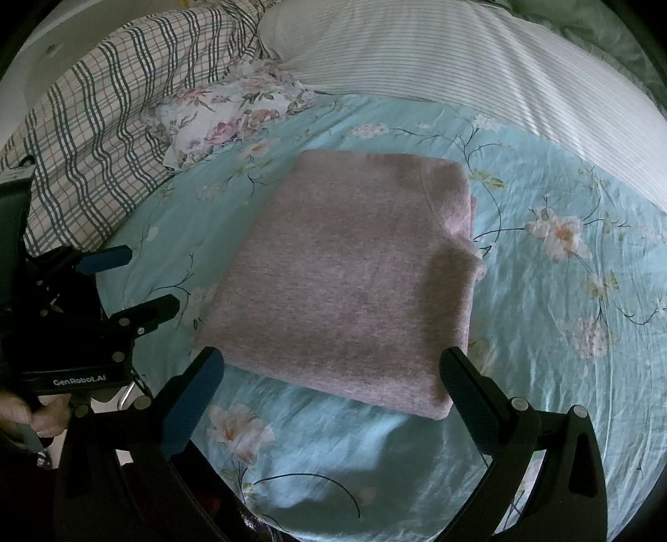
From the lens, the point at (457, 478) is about 11 cm away.
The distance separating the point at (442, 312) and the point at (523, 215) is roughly 23 cm.
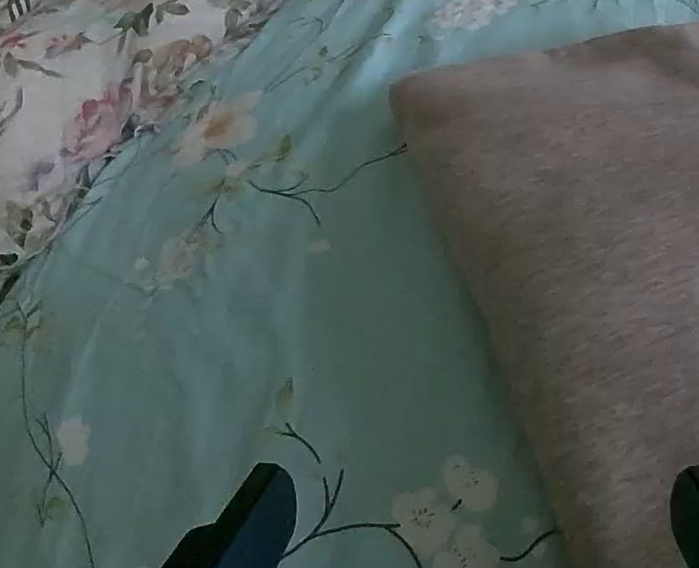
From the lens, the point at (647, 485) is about 14 cm away.
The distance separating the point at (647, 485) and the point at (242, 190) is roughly 31 cm.
